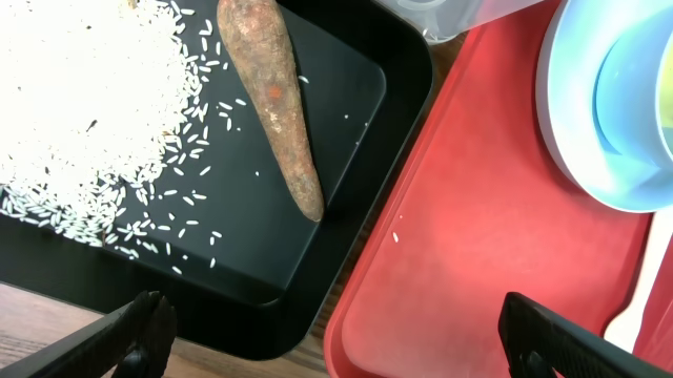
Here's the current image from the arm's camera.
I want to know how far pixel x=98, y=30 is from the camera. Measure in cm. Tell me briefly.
16.8 centimetres or so.
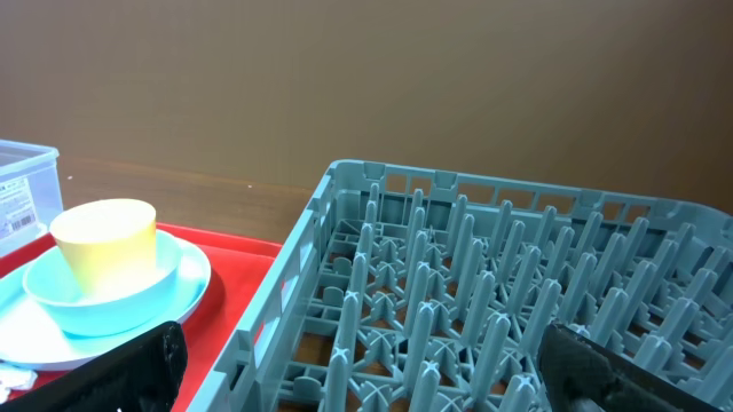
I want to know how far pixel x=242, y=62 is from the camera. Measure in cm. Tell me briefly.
57.0 centimetres or so.
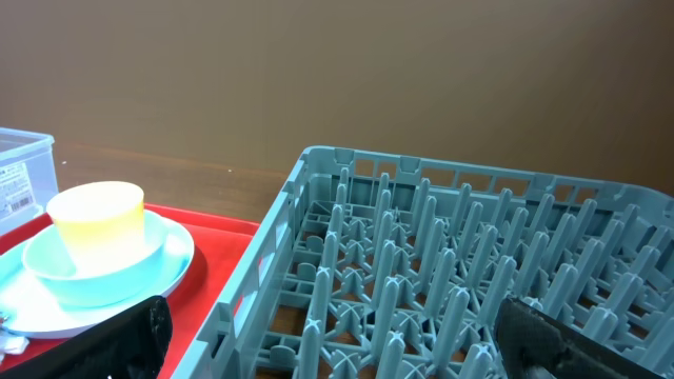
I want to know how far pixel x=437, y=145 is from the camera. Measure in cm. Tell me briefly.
57.3 centimetres or so.
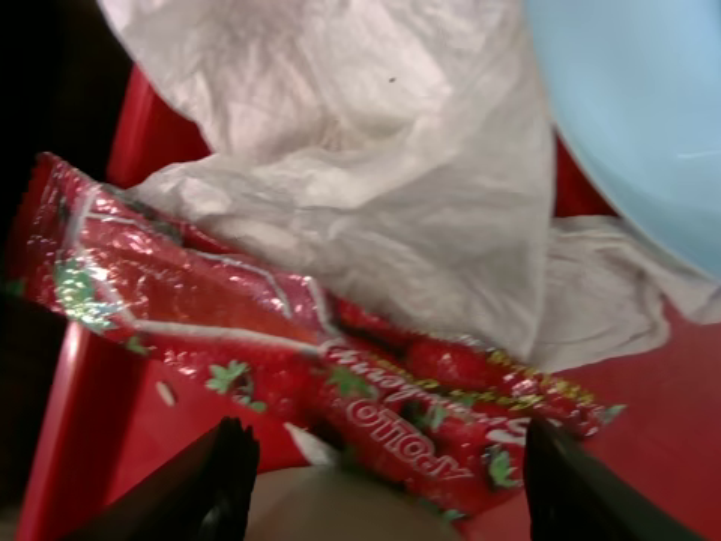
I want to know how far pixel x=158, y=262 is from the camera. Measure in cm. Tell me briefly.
10.1 centimetres or so.
